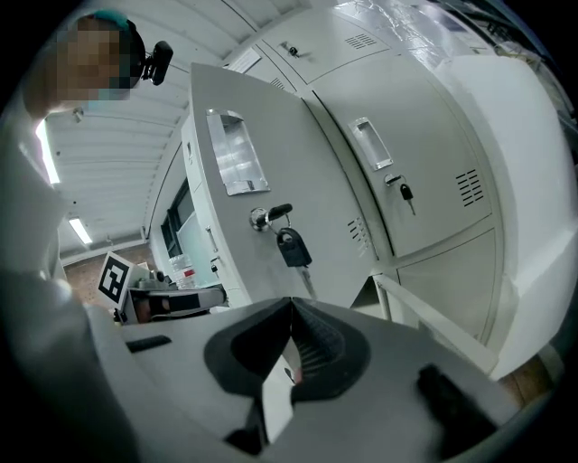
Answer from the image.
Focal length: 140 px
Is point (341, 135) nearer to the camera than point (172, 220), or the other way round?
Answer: Point (341, 135).
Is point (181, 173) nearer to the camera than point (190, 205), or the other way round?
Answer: Point (181, 173).
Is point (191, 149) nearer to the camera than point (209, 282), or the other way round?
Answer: Point (191, 149).
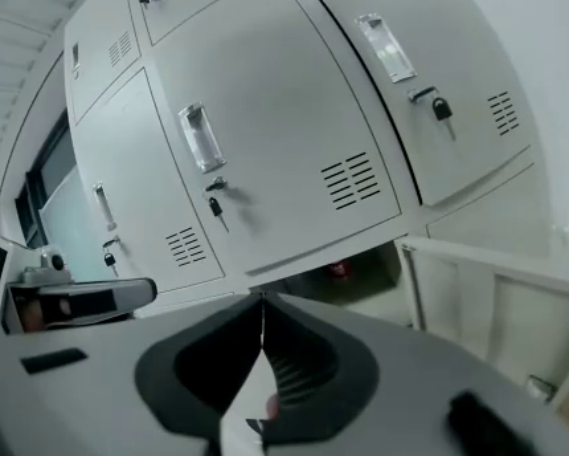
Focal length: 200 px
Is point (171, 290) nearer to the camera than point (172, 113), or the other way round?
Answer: Point (172, 113).
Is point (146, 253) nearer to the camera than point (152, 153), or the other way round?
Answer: Point (152, 153).
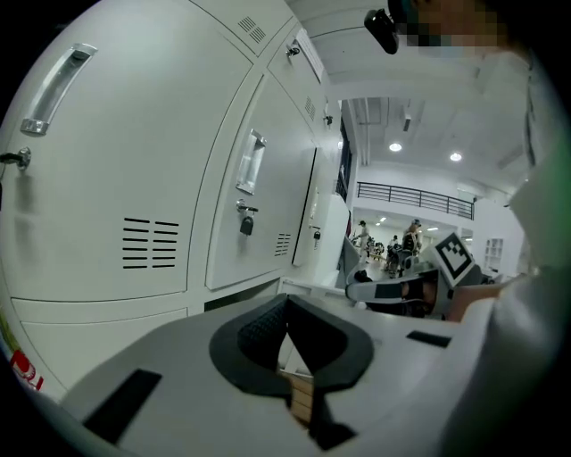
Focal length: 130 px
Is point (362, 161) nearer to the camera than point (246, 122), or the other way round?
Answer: Point (246, 122).
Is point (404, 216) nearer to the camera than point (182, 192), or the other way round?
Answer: Point (182, 192).
